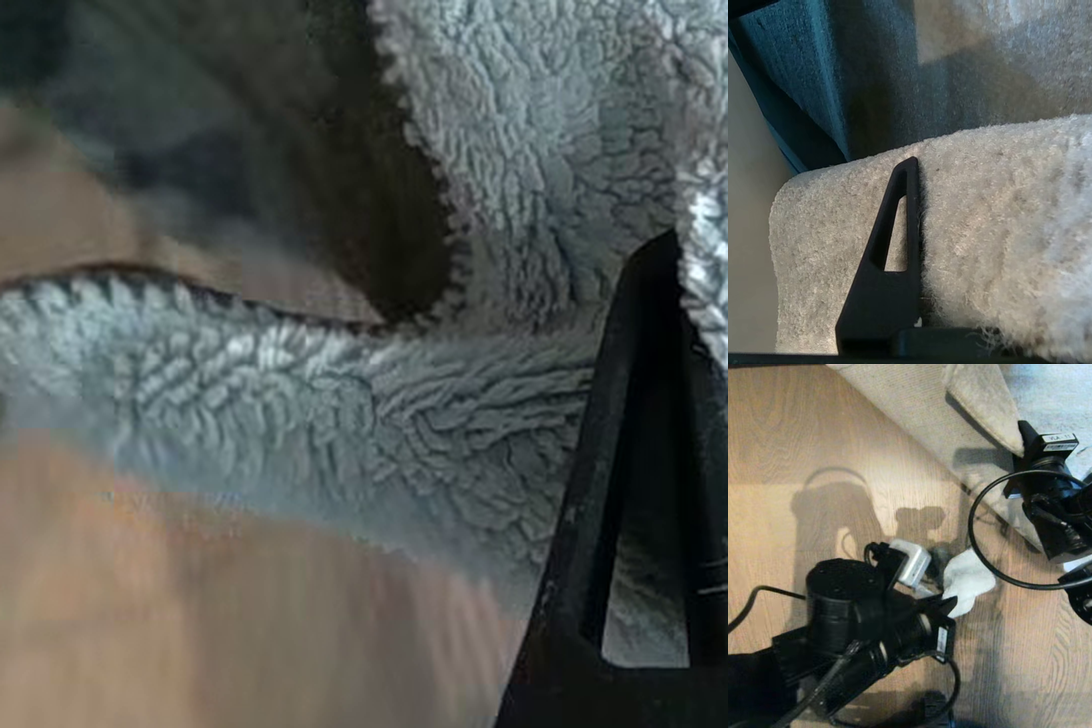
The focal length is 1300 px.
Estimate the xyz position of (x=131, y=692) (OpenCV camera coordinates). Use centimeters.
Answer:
(-6.1, 9.2, 38.6)

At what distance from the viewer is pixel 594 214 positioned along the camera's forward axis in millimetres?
144

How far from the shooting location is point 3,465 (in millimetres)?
343

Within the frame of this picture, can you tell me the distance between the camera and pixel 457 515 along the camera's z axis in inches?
6.09

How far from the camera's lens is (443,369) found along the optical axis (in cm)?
15.7

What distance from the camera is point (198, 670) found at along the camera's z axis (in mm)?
391

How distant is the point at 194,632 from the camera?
386 mm

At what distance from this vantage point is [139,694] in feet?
1.267

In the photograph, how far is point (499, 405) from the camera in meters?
0.151

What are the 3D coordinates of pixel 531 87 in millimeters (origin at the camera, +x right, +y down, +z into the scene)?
(19, -30, 141)

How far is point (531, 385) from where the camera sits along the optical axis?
148 millimetres
